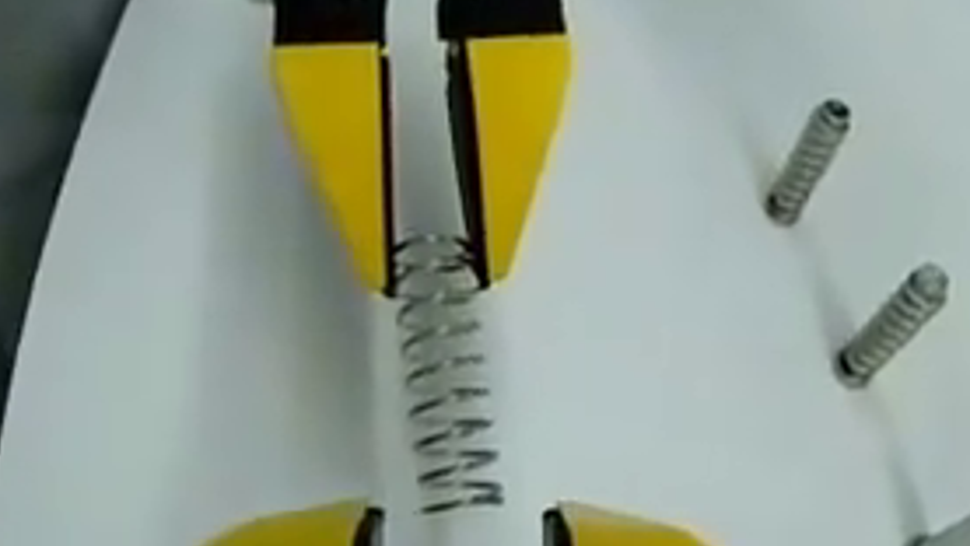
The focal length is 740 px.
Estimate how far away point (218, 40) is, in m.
0.334
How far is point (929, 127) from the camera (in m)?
0.332
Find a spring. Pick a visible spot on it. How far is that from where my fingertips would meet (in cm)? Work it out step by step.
Where the fingertips would meet: pixel (468, 530), depth: about 12.5 cm
Spring: pixel (435, 281), depth: about 14.1 cm
Ahead = object depth - fingertip depth = 14.1 - 12.5 = 1.6 cm
Right of the fingertips: about -0.6 cm
Down from the fingertips: about -4.4 cm
Straight-line distance = sqrt(ahead^2 + right^2 + down^2) = sqrt(1.6^2 + (-0.6)^2 + (-4.4)^2) = 4.7 cm
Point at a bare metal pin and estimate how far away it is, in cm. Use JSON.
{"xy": [824, 131], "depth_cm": 24.3}
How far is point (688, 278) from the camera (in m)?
0.260
